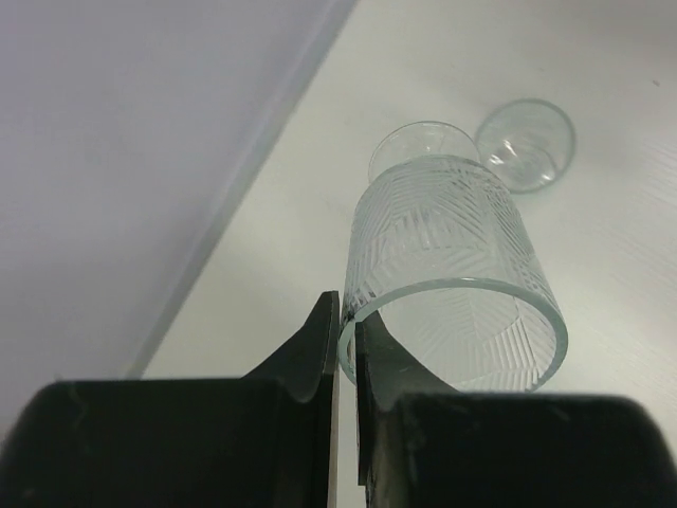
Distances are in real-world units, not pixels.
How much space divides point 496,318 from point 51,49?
1.226ft

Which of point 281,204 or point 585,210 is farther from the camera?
point 281,204

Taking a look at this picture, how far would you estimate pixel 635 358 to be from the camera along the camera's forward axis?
13.90 inches

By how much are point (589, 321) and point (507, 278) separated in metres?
0.317

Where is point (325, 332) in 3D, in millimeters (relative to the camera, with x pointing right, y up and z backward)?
(-5, -20, -105)

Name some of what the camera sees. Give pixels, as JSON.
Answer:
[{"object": "wine glass", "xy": [450, 264]}]

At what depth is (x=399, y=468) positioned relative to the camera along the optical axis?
0.109 feet

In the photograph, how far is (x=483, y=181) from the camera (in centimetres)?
14.6

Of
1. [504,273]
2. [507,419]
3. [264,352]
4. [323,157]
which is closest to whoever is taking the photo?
[507,419]

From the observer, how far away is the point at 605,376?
362 mm

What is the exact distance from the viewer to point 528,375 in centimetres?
13.7

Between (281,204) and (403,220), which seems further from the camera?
(281,204)

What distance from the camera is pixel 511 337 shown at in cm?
14.6

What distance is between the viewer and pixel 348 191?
47.0 cm

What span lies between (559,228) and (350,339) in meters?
0.343

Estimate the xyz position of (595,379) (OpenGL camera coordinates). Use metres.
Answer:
(0.224, -0.111, -0.366)

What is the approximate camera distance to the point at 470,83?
41.3 cm

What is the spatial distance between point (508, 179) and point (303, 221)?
0.759 feet
